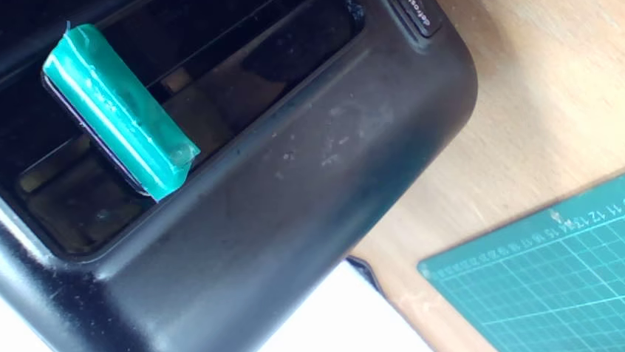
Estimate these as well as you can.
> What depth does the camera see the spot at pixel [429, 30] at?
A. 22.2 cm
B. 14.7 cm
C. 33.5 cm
A.
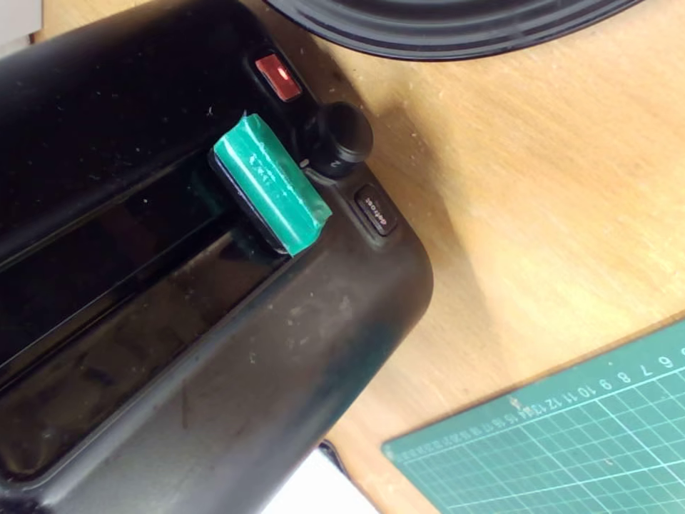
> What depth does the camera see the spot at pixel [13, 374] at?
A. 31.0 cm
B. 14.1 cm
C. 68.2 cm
B.
